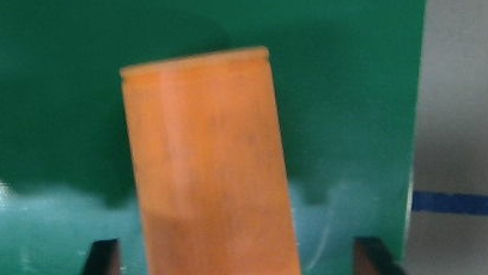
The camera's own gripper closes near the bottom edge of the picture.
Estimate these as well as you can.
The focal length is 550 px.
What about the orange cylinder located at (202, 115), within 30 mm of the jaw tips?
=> No
